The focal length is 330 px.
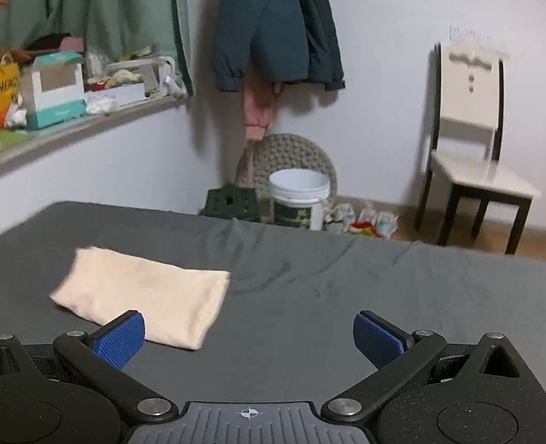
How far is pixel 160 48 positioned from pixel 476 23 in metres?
1.369

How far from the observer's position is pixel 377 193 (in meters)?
1.596

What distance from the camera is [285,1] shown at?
0.975 metres

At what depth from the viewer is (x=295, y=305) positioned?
1.178 feet

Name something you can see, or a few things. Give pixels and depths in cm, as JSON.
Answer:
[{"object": "cream cloth", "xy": [146, 296], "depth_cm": 34.0}, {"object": "grey bed sheet", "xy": [314, 280], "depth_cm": 39.9}]

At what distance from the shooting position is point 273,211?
51.91 inches

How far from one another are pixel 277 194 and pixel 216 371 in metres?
1.018

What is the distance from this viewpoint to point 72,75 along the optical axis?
2.175ft

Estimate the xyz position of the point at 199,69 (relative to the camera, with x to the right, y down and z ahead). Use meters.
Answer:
(-0.290, -0.633, 1.217)

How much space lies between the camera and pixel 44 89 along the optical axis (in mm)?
599

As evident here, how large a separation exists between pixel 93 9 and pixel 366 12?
3.737 feet

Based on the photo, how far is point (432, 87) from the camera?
128.2 centimetres

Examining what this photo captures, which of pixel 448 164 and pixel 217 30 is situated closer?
pixel 217 30

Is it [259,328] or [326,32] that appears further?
[326,32]

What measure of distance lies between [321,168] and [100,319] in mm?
1404

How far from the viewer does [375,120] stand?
1427 mm

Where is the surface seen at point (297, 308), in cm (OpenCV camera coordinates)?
(2.8, 9.6, 35.4)

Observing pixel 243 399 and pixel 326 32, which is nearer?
pixel 243 399
